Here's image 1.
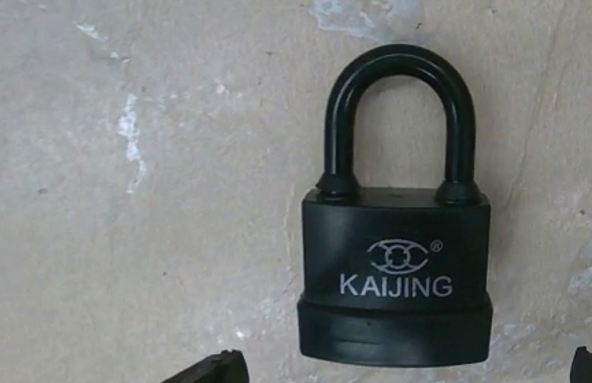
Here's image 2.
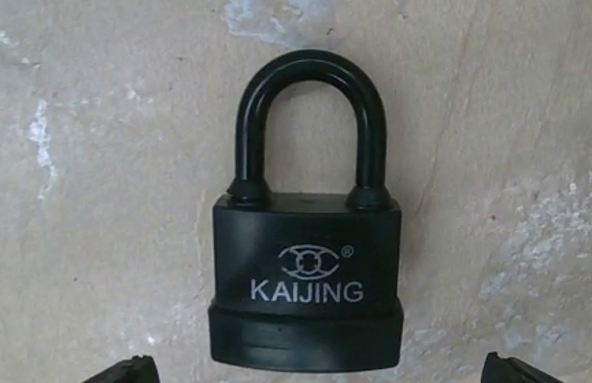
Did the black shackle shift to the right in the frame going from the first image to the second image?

no

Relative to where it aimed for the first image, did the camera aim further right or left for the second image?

right

